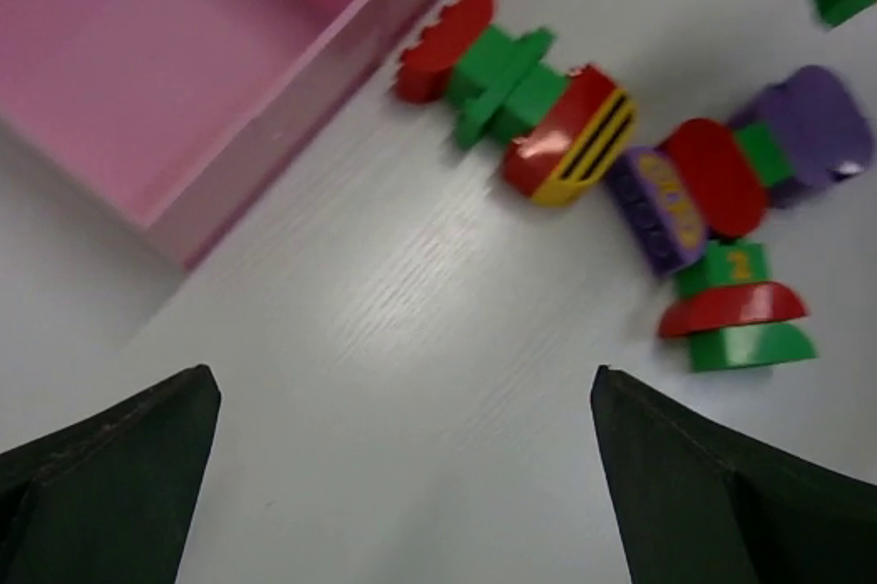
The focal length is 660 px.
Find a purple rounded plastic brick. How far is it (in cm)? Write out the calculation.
Position in the image: (814, 116)
Endpoints: (778, 86), (832, 184)
Span in pixels = √((832 - 778)² + (184 - 86)²) = 112 px
Real span ≈ 5.8 cm
Depth = focal length × real span / span in pixels = 660 × 5.8 / 112 = 34.2 cm
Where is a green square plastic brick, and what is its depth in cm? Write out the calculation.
Position in the image: (728, 263)
Endpoints: (715, 241), (724, 285)
Span in pixels = √((724 - 715)² + (285 - 241)²) = 45 px
Real span ≈ 2.2 cm
Depth = focal length × real span / span in pixels = 660 × 2.2 / 45 = 32.3 cm
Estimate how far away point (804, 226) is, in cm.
35.6
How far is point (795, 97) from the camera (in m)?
0.335
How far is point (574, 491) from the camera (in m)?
0.309
